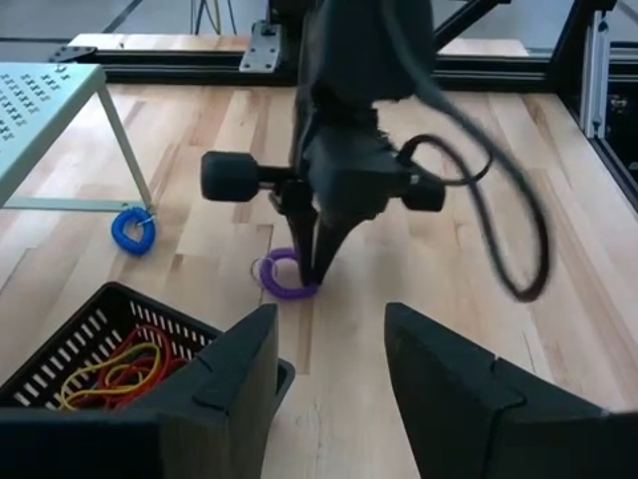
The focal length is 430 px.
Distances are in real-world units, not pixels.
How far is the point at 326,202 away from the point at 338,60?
0.08 m

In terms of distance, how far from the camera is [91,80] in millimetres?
318

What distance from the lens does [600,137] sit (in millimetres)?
537

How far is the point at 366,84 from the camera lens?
229 millimetres

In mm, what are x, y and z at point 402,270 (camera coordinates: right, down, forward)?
(73, 28, 387)

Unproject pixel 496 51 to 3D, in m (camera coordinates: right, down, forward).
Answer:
(0.275, -0.293, 0.683)

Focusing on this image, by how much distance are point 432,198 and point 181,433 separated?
1.055 feet

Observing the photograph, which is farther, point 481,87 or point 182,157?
point 481,87

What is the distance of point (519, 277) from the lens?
0.39 metres

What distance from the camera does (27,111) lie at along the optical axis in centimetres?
27.9

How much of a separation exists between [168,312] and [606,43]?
0.60 m

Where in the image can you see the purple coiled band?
(281, 273)

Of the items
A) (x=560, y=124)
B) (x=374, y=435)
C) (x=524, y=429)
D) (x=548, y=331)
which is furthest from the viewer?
(x=560, y=124)

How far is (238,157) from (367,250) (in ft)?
0.51

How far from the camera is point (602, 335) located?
0.34m

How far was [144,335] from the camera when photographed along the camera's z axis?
31.6cm

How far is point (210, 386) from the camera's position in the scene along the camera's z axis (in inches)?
2.47

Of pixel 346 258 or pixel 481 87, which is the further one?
pixel 481 87
